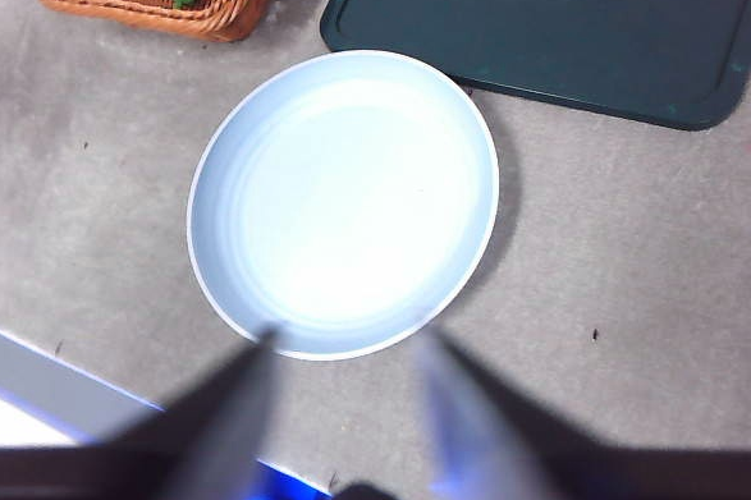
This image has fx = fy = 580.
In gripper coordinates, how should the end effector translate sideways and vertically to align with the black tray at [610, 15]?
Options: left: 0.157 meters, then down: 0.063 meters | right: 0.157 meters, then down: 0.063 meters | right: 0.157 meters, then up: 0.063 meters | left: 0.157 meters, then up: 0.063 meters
right: 0.157 meters, then up: 0.063 meters
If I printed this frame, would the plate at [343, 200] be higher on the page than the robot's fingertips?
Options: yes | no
yes
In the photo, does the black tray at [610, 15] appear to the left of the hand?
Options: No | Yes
No
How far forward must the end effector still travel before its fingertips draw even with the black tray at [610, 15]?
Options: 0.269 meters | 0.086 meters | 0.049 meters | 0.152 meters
0.269 meters
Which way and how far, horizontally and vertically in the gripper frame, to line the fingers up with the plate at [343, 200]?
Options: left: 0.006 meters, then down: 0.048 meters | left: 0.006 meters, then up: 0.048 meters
left: 0.006 meters, then down: 0.048 meters
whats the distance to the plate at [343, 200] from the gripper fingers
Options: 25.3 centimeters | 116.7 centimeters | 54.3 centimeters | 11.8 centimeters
25.3 centimeters
